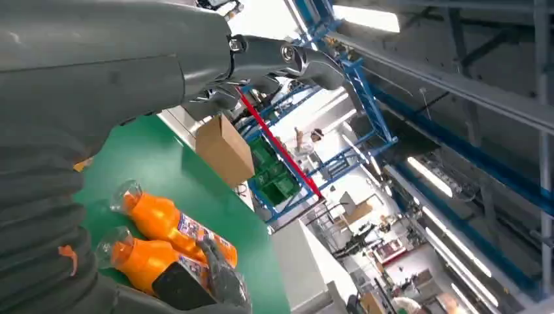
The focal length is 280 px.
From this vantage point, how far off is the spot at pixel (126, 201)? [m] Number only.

0.485

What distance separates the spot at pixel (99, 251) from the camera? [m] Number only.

0.403

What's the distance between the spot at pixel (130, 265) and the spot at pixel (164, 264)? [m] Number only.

0.047

